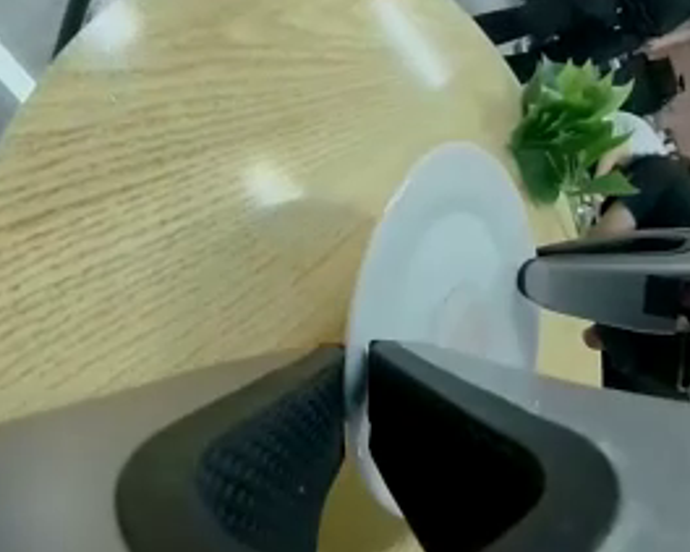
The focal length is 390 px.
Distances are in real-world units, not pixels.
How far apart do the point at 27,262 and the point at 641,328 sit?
0.804ft

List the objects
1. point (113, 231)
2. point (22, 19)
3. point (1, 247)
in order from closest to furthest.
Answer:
point (1, 247) → point (113, 231) → point (22, 19)

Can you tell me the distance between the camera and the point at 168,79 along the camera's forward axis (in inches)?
5.03

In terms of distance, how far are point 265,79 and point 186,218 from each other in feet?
0.241

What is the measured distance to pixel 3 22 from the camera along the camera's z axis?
1.978 feet

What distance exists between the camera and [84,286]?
0.371ft

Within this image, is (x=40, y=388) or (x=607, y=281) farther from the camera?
(x=607, y=281)

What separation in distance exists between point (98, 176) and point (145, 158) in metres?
0.018

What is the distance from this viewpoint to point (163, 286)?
0.425ft

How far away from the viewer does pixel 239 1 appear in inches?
5.81

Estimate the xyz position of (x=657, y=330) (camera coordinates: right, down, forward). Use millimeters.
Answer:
(147, 36, 167)

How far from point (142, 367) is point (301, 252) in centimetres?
7.6

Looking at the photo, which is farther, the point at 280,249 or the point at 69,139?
the point at 280,249

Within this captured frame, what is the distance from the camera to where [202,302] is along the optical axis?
0.457 feet

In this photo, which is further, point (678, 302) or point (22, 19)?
point (22, 19)

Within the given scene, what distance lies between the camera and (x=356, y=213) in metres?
0.193

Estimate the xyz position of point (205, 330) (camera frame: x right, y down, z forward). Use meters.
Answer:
(-0.048, 0.020, 0.140)

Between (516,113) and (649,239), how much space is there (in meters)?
0.229

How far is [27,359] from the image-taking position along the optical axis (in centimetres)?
10.2

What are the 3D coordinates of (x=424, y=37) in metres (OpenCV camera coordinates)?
(0.062, -0.178, 0.258)

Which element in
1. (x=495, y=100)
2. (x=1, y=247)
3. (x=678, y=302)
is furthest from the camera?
(x=495, y=100)

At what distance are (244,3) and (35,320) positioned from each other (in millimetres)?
154

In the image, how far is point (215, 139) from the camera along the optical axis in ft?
0.467
